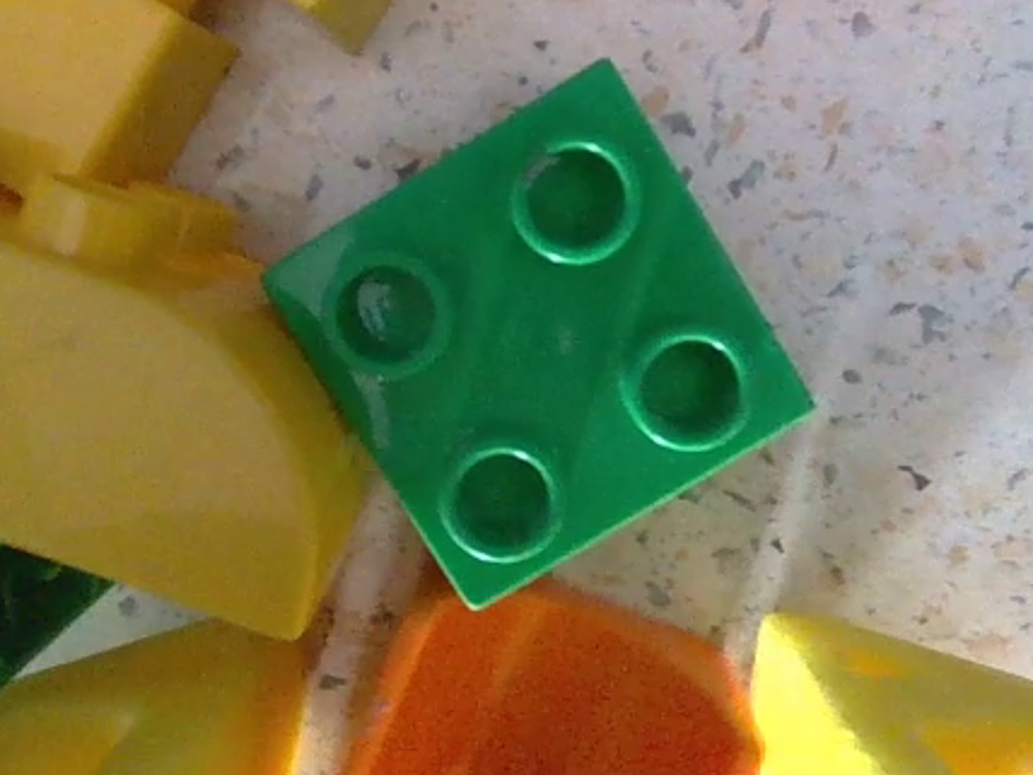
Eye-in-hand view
how wide the green four-stud brick seen at x=539, y=370 is? Answer: About 3.0 centimetres across.
distance from the green four-stud brick seen at x=539, y=370 to the orange-red brick seen at x=551, y=752? Answer: My estimate is 3.5 centimetres.
